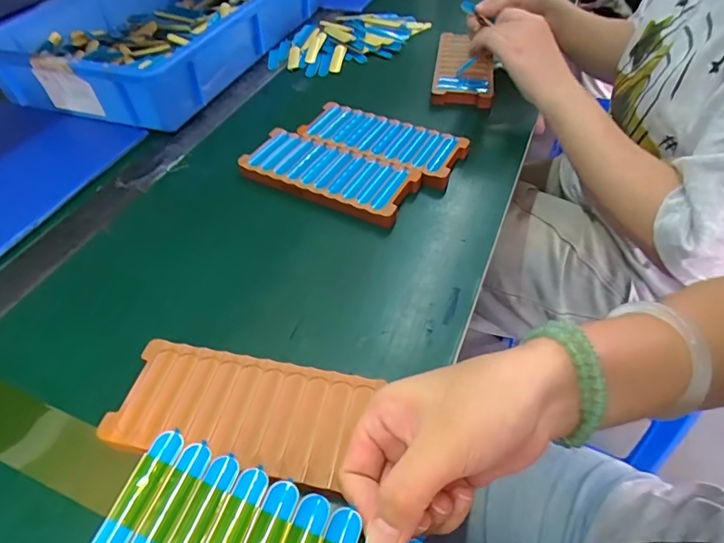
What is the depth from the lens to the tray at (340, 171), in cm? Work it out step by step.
Opposite edges: (238, 157), (397, 212)
Real size across the view ≈ 17.0 cm
Size in pixels = √((397 - 238)² + (212 - 157)²) = 168 px
Focal length ≈ 470 px
Depth = focal length · real size / size in pixels = 470 · 17.0 / 168 = 47.6 cm
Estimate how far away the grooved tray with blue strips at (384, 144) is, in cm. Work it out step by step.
Opposite edges: (301, 125), (453, 167)
Real size across the view ≈ 17.1 cm
Size in pixels = √((453 - 301)² + (167 - 125)²) = 158 px
Depth = focal length · real size / size in pixels = 470 · 17.1 / 158 = 50.9 cm
